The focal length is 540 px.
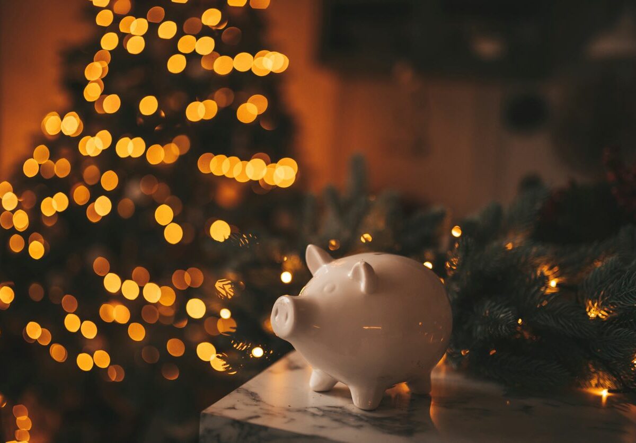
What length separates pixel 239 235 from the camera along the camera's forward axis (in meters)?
0.69

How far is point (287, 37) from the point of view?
10.6ft

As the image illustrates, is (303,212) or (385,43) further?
(385,43)

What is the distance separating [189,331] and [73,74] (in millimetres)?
750

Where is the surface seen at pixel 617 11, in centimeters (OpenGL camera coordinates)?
(157, 110, -283)

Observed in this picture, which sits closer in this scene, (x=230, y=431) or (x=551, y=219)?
(x=230, y=431)

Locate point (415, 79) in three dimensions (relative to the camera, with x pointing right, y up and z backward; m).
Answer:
(0.60, 0.87, -3.33)

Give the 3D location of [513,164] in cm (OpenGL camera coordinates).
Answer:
(117, 34, -323)

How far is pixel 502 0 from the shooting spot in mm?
2906

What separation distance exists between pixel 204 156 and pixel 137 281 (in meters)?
0.37

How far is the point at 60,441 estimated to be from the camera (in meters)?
1.36

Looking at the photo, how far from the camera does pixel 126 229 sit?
1.37 meters

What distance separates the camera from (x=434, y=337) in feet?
1.83

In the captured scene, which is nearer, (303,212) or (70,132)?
(303,212)

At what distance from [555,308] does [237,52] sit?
117 cm

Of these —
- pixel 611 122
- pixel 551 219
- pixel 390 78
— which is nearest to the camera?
pixel 551 219

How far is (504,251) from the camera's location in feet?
2.17

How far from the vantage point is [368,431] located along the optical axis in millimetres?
509

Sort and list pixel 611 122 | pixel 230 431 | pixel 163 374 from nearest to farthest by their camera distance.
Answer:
pixel 230 431, pixel 163 374, pixel 611 122

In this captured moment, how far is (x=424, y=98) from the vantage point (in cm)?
339

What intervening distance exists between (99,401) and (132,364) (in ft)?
0.71

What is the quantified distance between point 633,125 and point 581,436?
276cm

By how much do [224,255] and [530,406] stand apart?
2.56 feet
